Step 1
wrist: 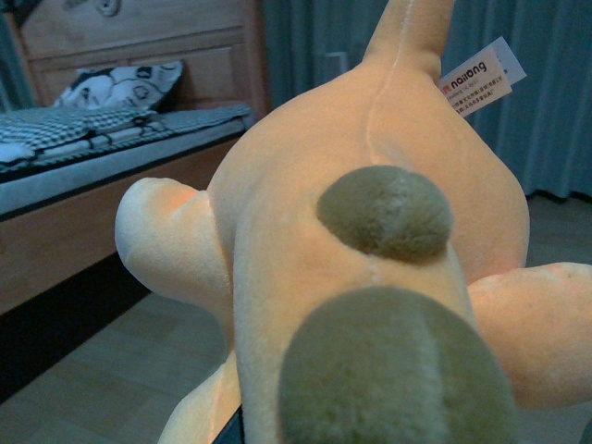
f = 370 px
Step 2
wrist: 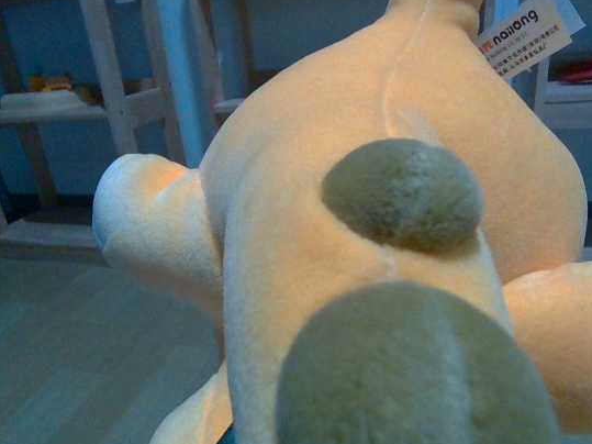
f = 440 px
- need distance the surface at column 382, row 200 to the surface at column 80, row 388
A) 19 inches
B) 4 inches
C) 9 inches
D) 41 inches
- D
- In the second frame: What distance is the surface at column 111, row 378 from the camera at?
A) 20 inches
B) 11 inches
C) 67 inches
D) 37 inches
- D
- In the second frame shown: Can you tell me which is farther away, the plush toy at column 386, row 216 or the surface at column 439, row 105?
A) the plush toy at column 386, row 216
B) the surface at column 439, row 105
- B
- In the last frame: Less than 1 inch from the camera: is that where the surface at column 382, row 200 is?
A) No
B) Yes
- A
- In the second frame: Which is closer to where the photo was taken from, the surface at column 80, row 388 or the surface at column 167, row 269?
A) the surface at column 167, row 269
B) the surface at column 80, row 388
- A
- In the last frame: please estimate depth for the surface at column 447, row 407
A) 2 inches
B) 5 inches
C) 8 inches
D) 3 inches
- A
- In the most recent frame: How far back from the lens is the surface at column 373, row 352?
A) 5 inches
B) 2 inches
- B
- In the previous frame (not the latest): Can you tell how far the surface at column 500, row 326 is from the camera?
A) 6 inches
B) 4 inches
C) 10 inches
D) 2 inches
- B
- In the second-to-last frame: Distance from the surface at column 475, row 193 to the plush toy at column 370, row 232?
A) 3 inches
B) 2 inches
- A
